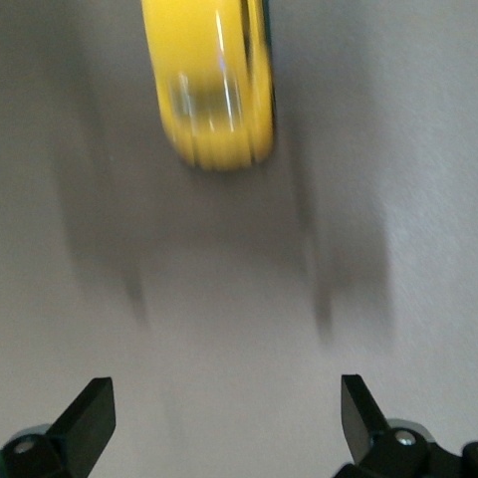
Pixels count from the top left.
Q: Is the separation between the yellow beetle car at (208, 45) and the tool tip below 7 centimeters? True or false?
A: False
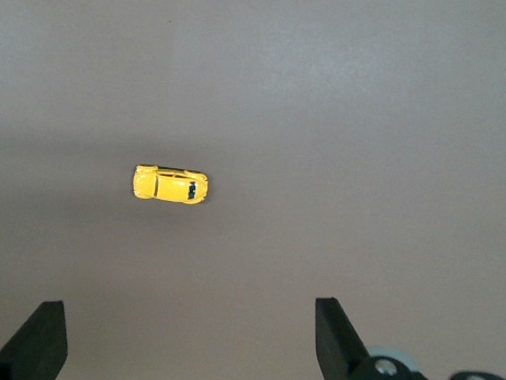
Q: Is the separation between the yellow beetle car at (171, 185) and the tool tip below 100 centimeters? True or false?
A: True
